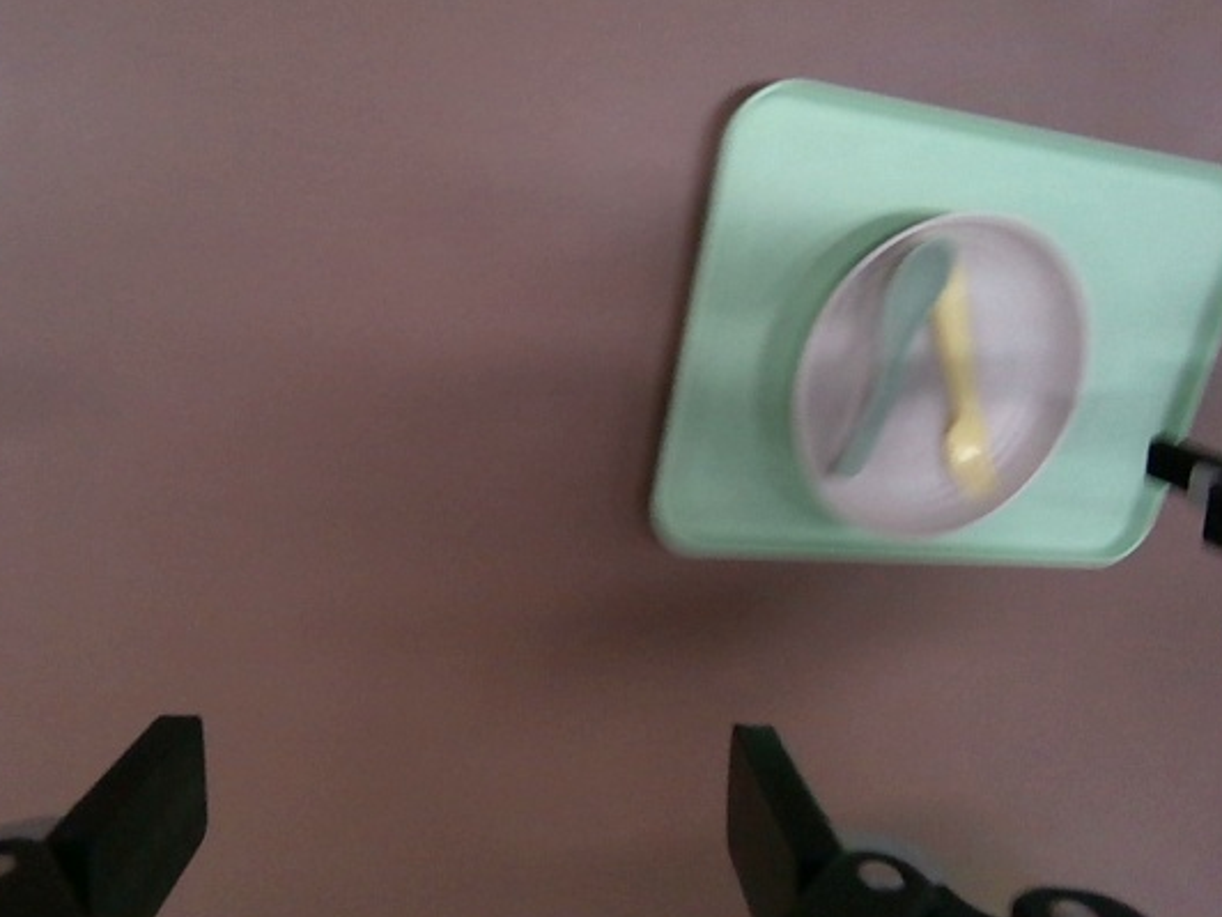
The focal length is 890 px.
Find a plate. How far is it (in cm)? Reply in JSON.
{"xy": [1030, 313], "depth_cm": 52.5}
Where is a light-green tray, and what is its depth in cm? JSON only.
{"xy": [830, 168], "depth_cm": 48.3}
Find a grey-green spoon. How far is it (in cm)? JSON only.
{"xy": [913, 290], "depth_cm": 50.0}
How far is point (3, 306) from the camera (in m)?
0.405
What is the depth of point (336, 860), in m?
0.535
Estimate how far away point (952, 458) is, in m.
0.542
